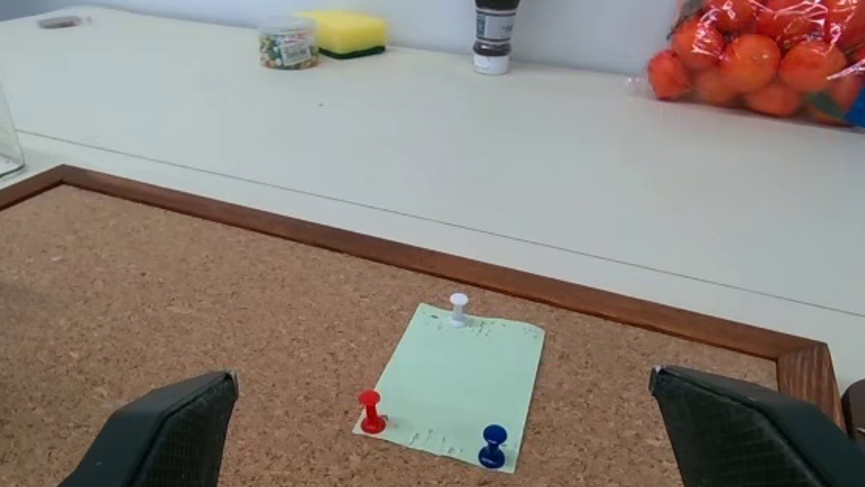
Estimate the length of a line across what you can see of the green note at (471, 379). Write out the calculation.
Physical size: about 5.0 cm
Edges: (390, 358), (532, 396)
Apparent size = sqrt((532 - 390)^2 + (396 - 358)^2) = 147 px
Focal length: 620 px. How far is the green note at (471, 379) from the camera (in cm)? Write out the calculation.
Depth = focal length * physical size / apparent size = 620 * 5.0 / 147 = 21.1 cm
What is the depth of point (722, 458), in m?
0.08
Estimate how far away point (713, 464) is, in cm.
8.4
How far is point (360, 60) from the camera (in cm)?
64.1
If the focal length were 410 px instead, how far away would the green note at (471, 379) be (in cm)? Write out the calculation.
Depth = focal length * physical size / apparent size = 410 * 5.0 / 147 = 13.9 cm
